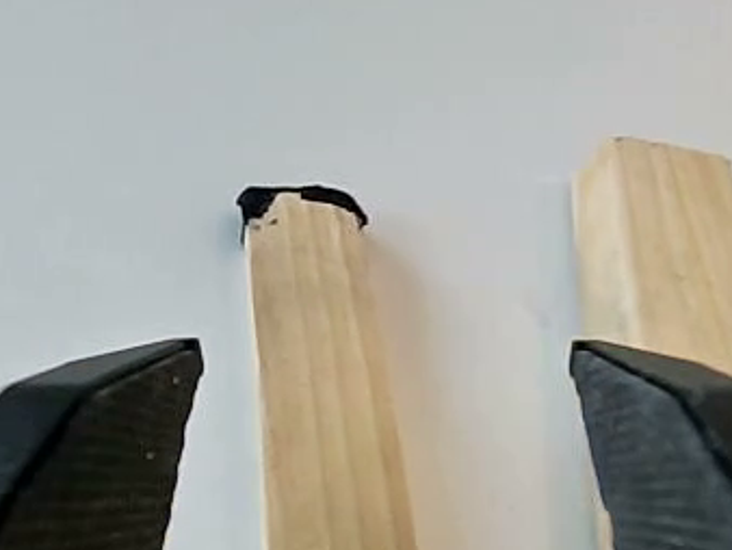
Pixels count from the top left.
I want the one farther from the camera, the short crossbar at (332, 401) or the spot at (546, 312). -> That would be the spot at (546, 312).
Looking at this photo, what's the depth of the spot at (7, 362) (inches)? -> The depth is 4.9 in.
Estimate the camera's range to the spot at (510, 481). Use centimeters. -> Approximately 13.0 cm.
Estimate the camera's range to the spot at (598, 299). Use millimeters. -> Somewhere near 153 mm.
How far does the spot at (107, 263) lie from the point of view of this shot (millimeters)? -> The camera is 141 mm from the spot at (107, 263).
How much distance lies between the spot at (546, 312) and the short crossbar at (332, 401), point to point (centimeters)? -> I get 6.2 cm.
